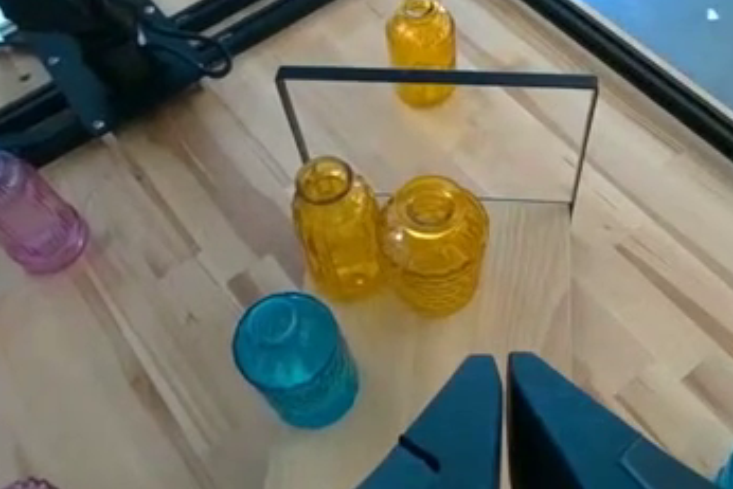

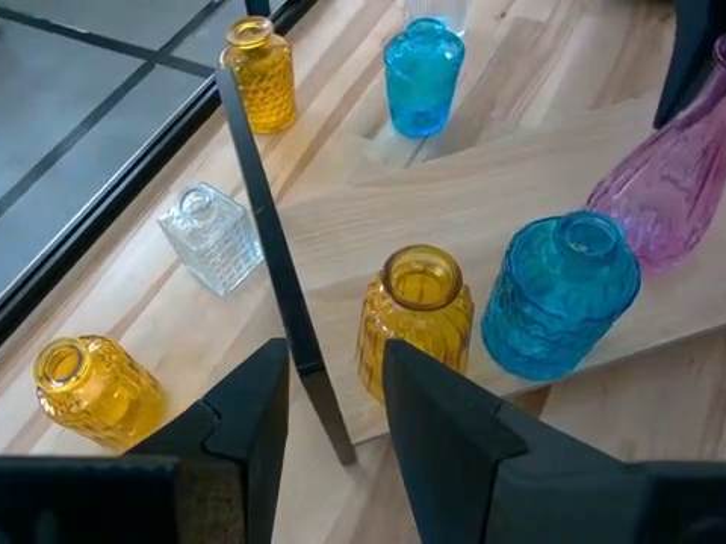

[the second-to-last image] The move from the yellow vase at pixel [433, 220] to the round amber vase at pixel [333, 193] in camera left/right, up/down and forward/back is 6.1 cm to the left, 1.7 cm up and 0.4 cm forward.
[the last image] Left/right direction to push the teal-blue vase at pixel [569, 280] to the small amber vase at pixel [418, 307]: left.
